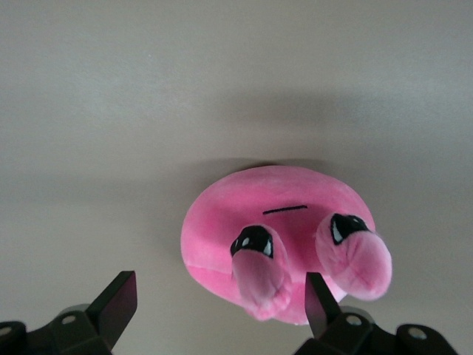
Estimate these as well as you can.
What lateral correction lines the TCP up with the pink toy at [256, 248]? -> It comes to 2cm to the right.
